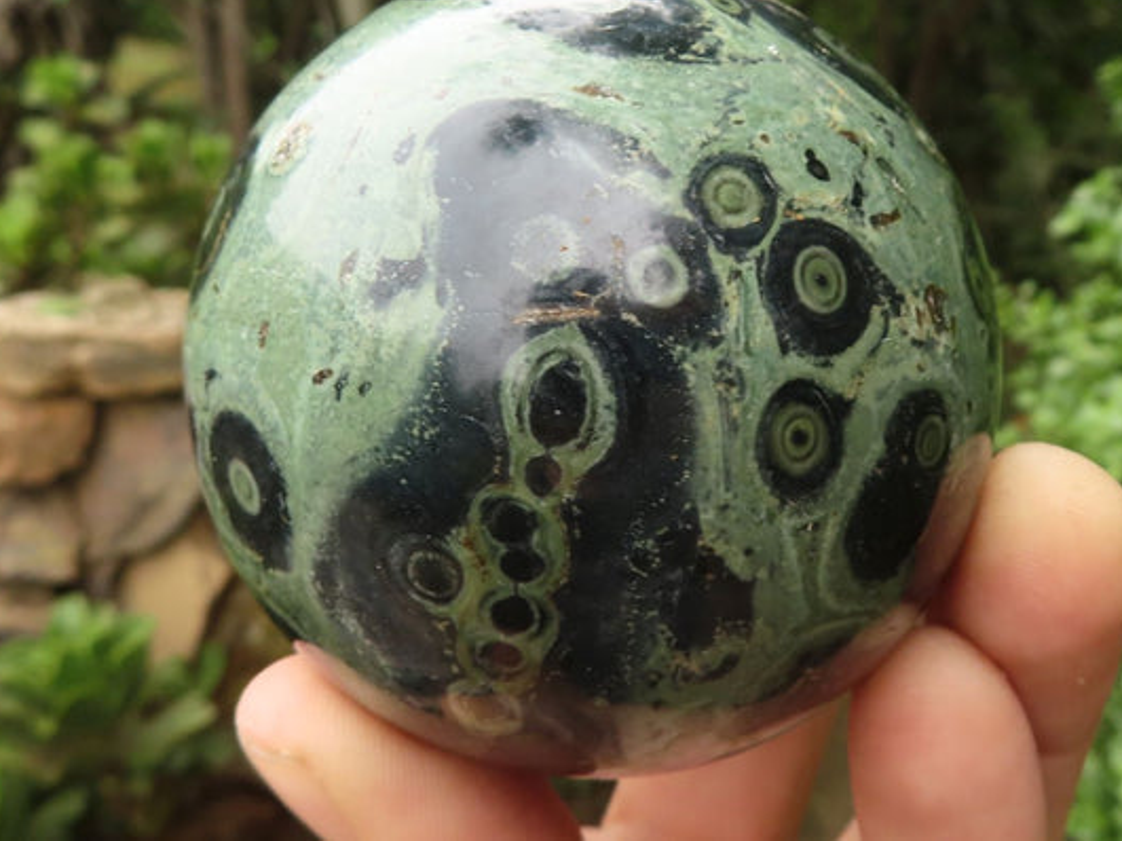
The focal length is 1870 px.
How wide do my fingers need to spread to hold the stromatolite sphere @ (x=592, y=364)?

0.062 m

